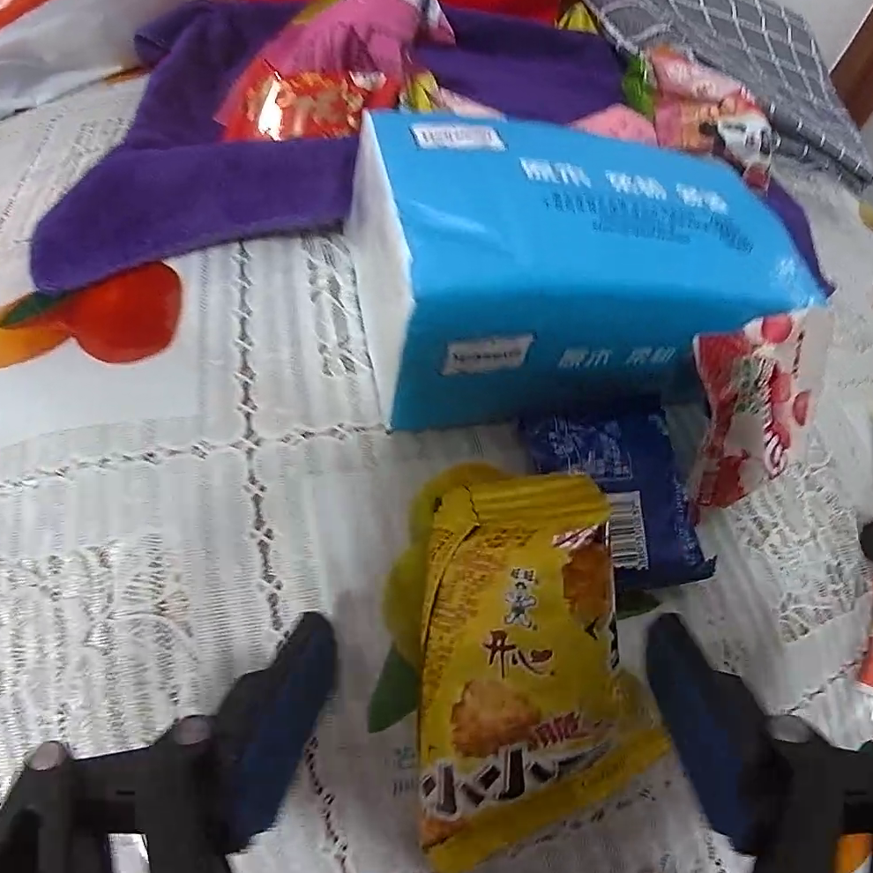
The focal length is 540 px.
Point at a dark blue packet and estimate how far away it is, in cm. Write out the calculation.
Position in the image: (622, 447)
Opposite edges: (588, 411), (650, 588)
Span in pixels = sqrt((650 - 588)^2 + (588 - 411)^2) = 188 px
Actual span: about 5.3 cm
Distance = focal length * actual span / span in pixels = 540 * 5.3 / 188 = 15.2 cm
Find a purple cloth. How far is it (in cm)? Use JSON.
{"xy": [171, 192], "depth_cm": 14.2}
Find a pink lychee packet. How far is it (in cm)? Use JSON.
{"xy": [764, 372], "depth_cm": 15.1}
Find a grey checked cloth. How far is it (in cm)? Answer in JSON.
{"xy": [720, 41], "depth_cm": 33.6}
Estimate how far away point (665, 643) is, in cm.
10.3
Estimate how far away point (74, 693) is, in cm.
9.7
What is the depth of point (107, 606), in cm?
10.9
